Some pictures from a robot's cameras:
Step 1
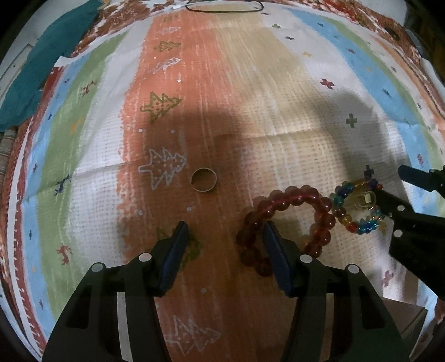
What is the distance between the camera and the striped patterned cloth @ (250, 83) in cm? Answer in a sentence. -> The striped patterned cloth @ (250, 83) appears at a camera distance of 15 cm.
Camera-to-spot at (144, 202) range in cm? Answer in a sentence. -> From the viewpoint of this photo, the spot at (144, 202) is 12 cm away.
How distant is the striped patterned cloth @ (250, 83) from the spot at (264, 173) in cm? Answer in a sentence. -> From the spot at (264, 173) to the striped patterned cloth @ (250, 83) it is 10 cm.
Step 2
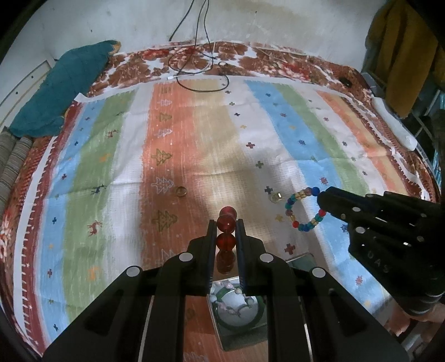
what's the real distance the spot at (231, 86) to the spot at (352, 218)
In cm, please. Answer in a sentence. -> Taking depth into account, the spot at (231, 86) and the spot at (352, 218) are 54 cm apart.
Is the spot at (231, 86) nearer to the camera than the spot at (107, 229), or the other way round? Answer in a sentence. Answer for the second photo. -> Of the spot at (107, 229) and the spot at (231, 86), nearest the camera position is the spot at (107, 229).
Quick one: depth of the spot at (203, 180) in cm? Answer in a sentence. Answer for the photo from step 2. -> The estimated depth of the spot at (203, 180) from the camera is 31 cm.
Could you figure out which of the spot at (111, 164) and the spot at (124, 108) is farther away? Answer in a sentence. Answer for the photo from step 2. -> Between the spot at (124, 108) and the spot at (111, 164), the one that lies farther from the camera is the spot at (124, 108).
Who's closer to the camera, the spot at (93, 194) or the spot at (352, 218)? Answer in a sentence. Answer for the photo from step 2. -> Of the two, the spot at (93, 194) and the spot at (352, 218), the one nearest the camera is the spot at (352, 218).
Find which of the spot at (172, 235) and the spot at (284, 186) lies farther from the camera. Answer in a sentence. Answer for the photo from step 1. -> Looking at the spot at (172, 235) and the spot at (284, 186), the one further back is the spot at (284, 186).
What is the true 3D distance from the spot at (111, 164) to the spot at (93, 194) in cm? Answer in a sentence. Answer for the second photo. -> Measured in 3D, the distance from the spot at (111, 164) to the spot at (93, 194) is 8 cm.
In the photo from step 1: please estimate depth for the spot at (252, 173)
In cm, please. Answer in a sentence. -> The spot at (252, 173) has a depth from the camera of 13 cm.
